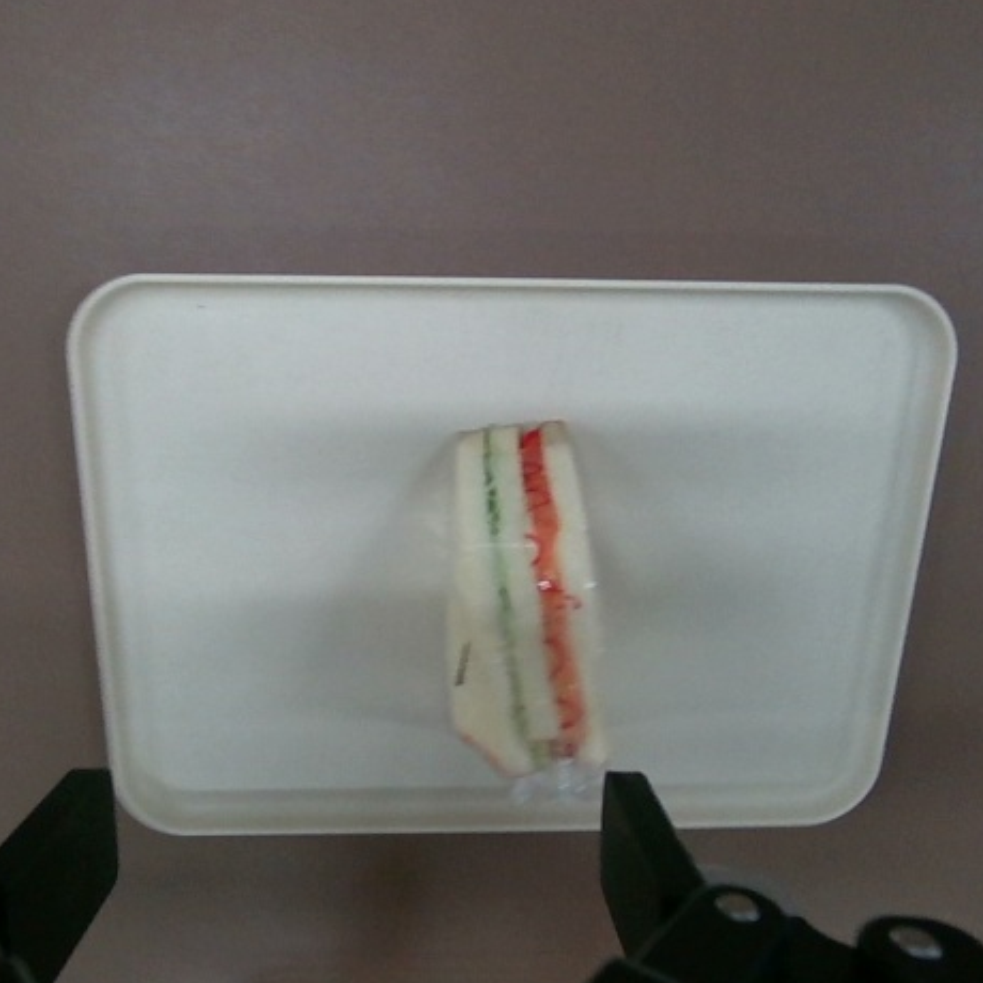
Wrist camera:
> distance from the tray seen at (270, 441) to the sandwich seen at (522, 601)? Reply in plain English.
It's about 0.13 metres.
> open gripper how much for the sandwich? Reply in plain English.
The sandwich: about 0.06 metres.
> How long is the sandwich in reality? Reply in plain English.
I make the sandwich about 0.15 metres.
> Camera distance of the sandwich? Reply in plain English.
The depth is 0.32 metres.
